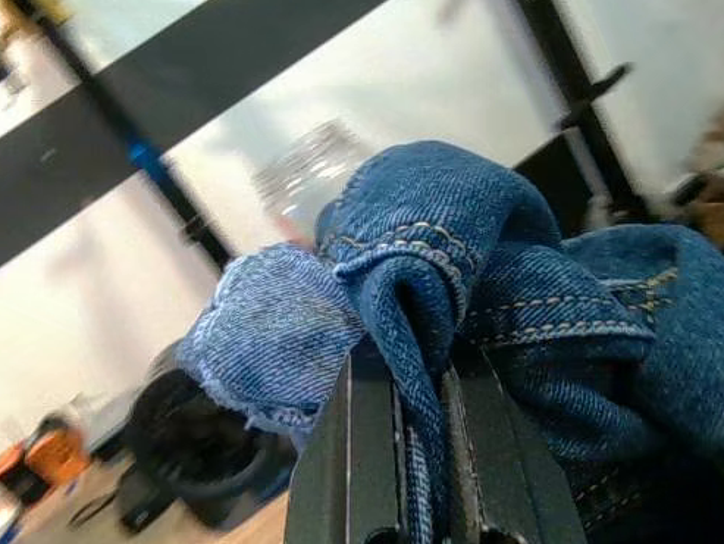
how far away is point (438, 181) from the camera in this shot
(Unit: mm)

Roughly 106 mm

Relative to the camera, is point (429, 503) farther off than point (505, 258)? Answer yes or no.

No

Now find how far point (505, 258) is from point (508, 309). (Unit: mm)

Roughly 11 mm

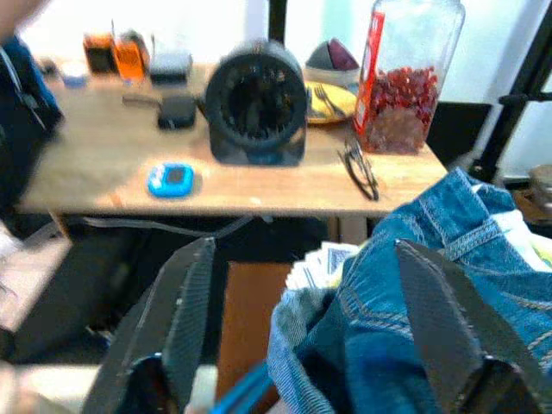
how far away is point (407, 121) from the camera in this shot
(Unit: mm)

Roughly 585 mm

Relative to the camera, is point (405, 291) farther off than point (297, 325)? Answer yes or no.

No

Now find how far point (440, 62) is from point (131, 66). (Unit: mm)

Roughly 720 mm

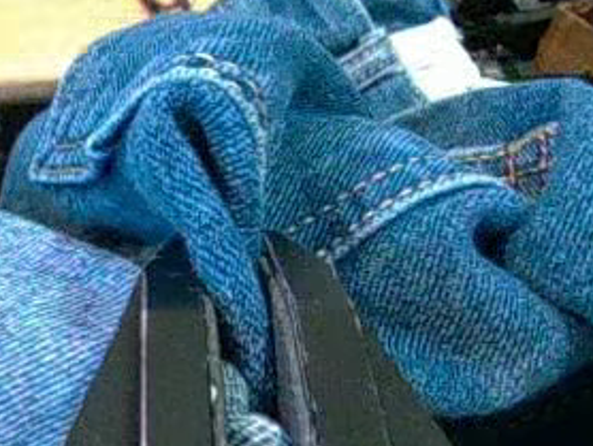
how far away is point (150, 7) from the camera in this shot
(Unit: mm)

Roughly 508 mm

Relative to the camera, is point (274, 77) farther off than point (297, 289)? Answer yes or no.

Yes

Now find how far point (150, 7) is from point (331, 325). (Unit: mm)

Roughly 456 mm

